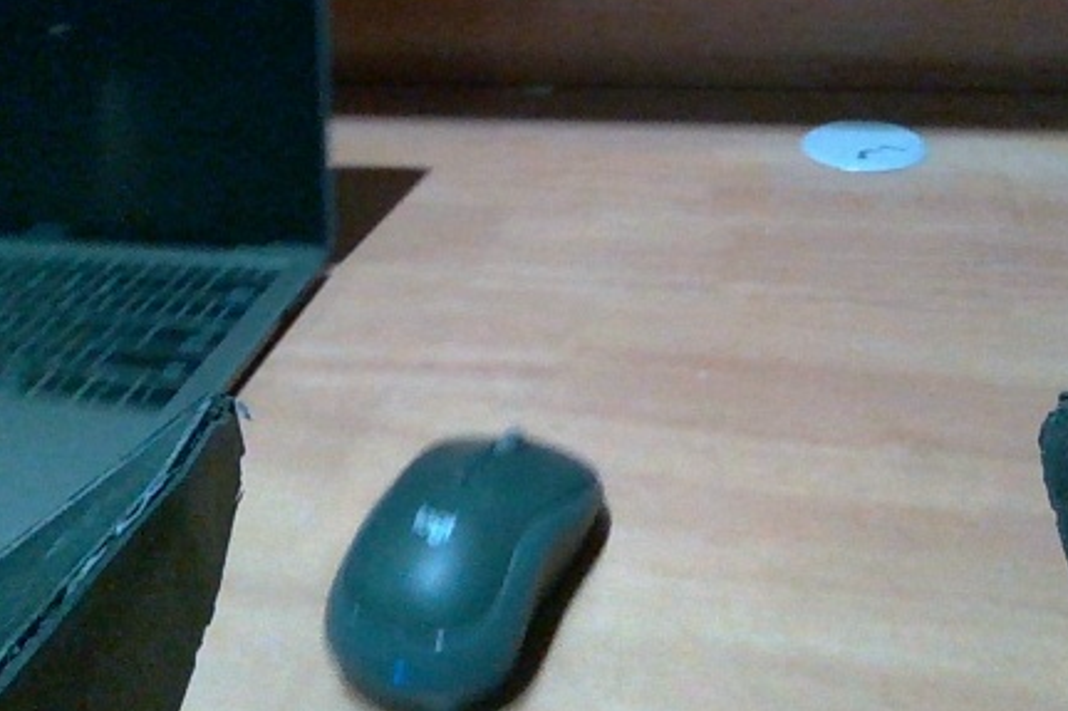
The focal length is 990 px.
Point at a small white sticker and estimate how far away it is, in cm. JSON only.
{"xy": [863, 149], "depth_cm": 54.9}
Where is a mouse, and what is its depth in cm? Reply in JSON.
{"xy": [467, 571], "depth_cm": 24.8}
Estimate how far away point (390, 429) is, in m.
0.353
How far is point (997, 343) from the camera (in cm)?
38.1
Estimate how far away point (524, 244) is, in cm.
47.7
